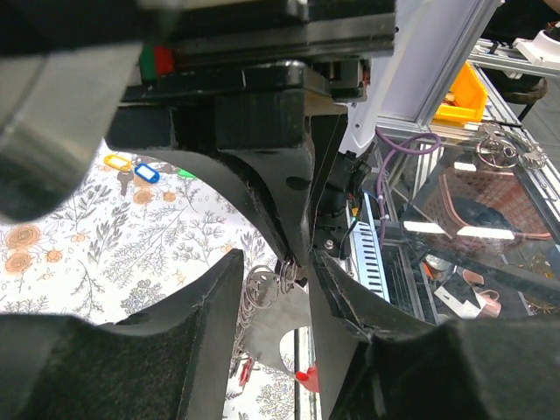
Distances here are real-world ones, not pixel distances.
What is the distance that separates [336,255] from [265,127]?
44.9cm

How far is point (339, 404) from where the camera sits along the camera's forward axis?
3.06 inches

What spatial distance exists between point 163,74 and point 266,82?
0.077 ft

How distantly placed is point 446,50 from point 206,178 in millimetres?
731

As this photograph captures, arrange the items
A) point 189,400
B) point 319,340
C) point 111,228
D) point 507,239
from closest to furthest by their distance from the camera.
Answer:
point 189,400
point 319,340
point 111,228
point 507,239

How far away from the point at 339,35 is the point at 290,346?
0.397 metres

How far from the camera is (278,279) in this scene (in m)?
0.183

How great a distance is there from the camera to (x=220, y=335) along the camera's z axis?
0.320ft

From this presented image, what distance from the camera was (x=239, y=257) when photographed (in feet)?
0.440

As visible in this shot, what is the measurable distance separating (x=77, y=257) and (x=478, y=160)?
0.779 m

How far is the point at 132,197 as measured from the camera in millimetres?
520

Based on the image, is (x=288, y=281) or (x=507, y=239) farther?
(x=507, y=239)

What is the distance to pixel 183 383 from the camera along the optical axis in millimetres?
62

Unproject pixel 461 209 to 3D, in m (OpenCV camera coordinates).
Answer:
(0.333, -0.009, 0.628)

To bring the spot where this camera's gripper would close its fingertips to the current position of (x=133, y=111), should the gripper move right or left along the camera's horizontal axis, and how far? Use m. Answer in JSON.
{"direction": "left", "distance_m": 0.031}

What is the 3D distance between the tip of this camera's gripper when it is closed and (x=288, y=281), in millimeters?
32

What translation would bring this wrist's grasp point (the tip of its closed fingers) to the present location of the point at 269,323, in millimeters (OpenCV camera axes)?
(-4, 47, 57)

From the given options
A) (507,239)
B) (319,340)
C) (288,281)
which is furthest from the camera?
(507,239)

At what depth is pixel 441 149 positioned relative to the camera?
2.447 ft

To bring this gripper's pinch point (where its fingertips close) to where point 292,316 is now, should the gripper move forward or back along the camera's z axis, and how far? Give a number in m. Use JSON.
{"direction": "forward", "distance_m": 0.046}

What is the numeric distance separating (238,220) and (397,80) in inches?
18.67

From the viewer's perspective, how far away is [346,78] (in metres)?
0.110

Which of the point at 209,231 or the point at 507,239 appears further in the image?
the point at 507,239

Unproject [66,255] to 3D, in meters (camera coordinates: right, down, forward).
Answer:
(-0.283, 0.054, 0.442)

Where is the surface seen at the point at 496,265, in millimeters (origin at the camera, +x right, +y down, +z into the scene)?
(352, 84, 552)

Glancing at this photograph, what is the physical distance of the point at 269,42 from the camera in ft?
0.230

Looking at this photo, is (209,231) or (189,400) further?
(209,231)
